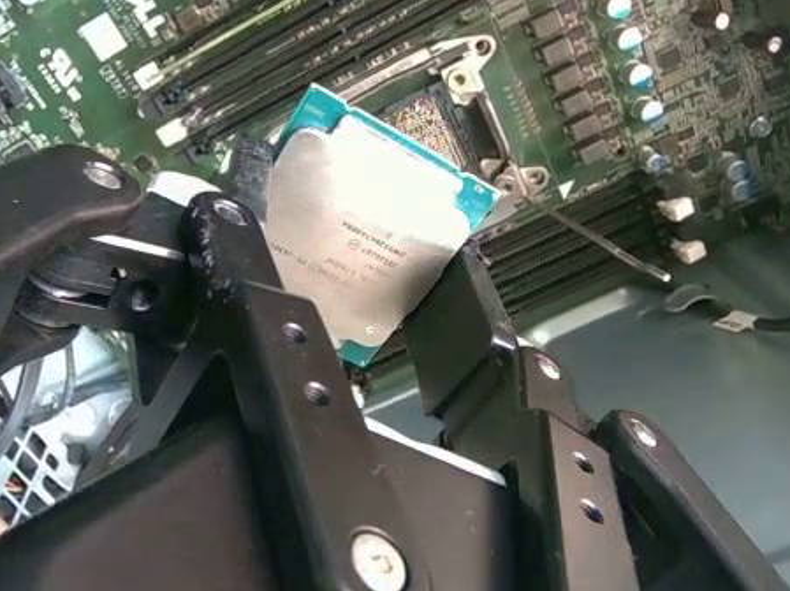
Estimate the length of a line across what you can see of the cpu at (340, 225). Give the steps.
True size ≈ 4.1 cm
Edge pixels: (268, 182), (434, 282)
Size in the image = √((434 - 268)² + (282 - 182)²) = 194 px
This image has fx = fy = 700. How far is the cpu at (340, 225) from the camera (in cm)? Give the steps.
Distance = focal length · true size / size in the image = 700 · 4.1 / 194 = 14.8 cm
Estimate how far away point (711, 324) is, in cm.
25.9
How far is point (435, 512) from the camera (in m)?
0.081
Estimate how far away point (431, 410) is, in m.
0.132
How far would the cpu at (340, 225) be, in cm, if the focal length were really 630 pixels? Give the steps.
Distance = focal length · true size / size in the image = 630 · 4.1 / 194 = 13.3 cm
